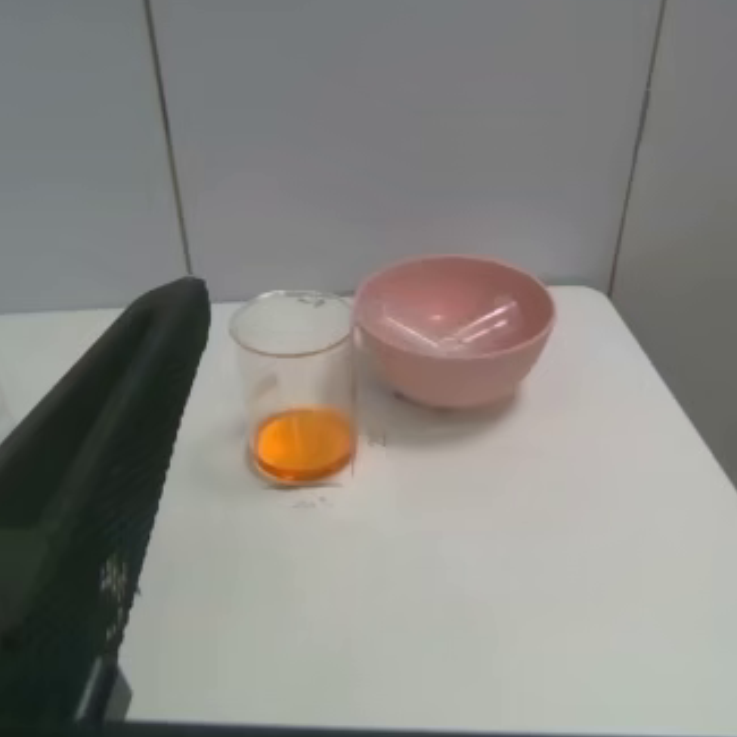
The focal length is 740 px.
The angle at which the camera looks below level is 36°.
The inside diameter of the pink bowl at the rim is 14.1 centimeters.
